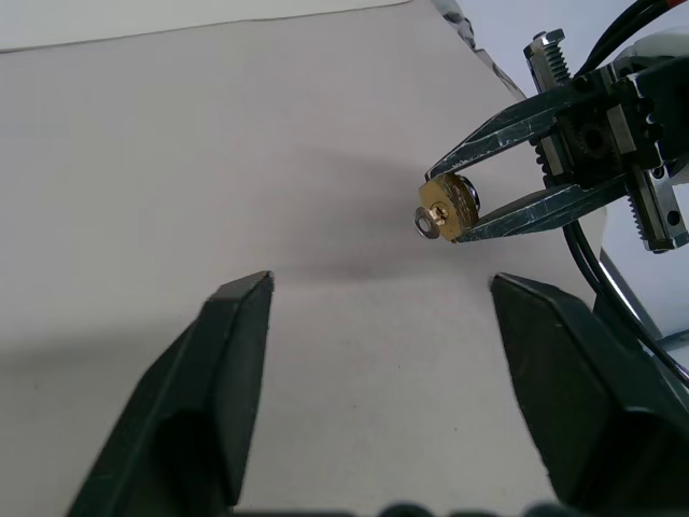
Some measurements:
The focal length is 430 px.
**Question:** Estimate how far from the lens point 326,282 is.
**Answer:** 23.1 centimeters.

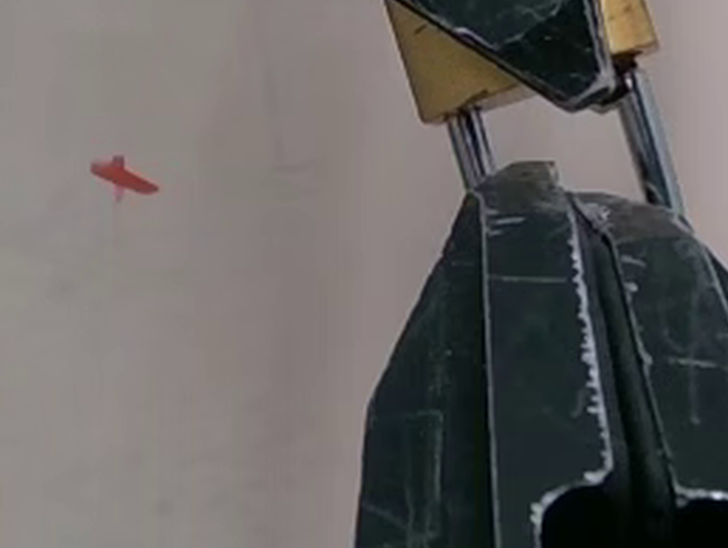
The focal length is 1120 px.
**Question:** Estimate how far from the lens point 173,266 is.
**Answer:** 24.7 centimeters.

